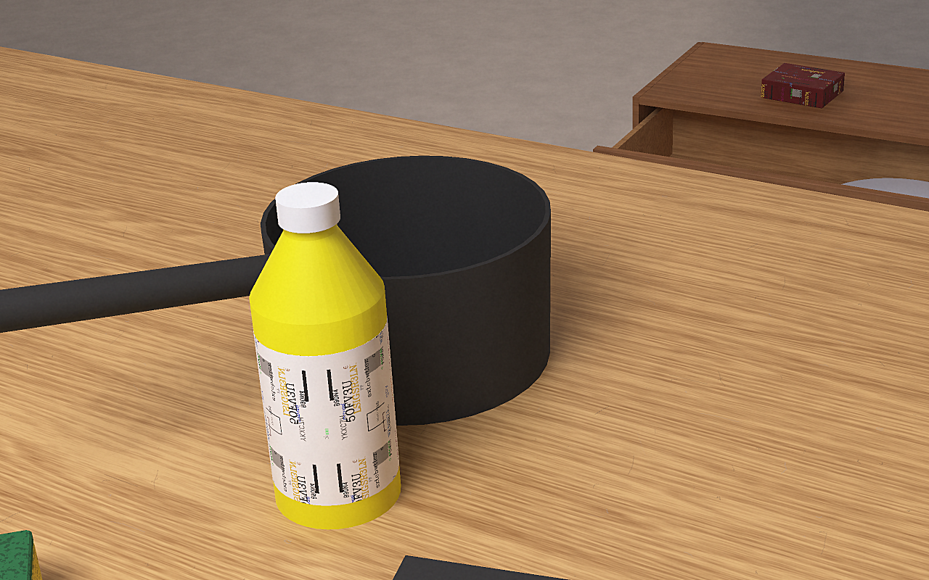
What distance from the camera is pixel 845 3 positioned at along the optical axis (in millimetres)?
4143

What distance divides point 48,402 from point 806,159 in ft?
4.367

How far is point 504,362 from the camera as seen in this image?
2.807 feet

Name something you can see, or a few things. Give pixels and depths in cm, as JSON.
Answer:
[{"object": "bottle", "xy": [324, 368], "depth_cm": 72.5}]

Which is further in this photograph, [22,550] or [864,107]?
[864,107]

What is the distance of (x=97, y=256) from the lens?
1066 mm

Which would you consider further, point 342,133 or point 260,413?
point 342,133

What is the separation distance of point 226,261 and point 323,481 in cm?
14.3

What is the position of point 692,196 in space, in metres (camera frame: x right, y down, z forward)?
(0.168, -0.069, 1.107)

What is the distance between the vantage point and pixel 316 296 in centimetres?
71.4

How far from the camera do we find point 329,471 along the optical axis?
0.753m

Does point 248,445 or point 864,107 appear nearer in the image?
point 248,445

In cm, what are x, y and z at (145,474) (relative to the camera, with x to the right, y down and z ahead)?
(-17.4, 10.1, 82.2)

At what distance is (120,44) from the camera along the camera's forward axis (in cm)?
413.2

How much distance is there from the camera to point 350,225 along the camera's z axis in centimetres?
96.2

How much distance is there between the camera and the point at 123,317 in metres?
0.983

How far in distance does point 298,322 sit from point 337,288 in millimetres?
25

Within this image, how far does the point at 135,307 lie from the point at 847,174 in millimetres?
1380
